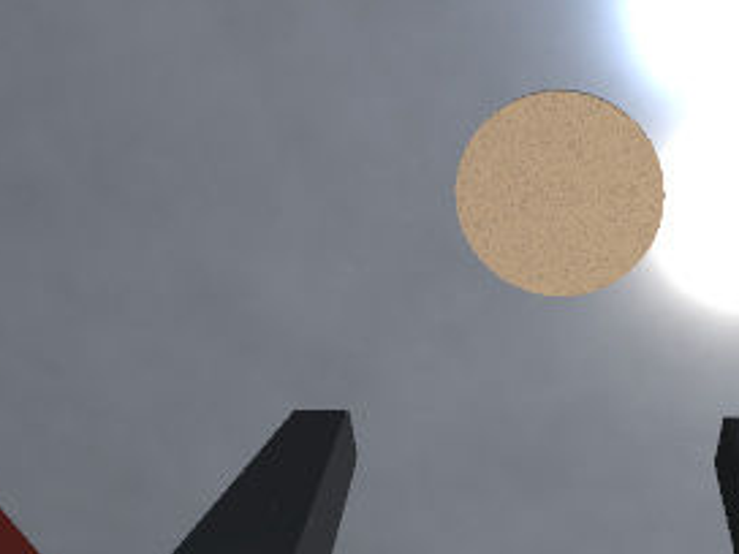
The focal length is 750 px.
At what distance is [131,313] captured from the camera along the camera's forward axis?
379 millimetres

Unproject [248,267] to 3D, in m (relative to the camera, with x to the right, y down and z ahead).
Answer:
(-0.049, -0.003, 0.353)

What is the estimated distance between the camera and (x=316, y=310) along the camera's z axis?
352mm

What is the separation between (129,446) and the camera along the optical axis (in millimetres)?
409

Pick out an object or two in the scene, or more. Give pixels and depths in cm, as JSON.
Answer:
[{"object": "coaster", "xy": [561, 194], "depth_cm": 29.6}]

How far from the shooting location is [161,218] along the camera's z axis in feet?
1.169

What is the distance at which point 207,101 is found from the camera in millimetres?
331

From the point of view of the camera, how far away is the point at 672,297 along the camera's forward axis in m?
0.301

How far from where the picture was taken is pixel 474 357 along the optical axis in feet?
1.109

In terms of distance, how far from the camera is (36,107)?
1.159 feet
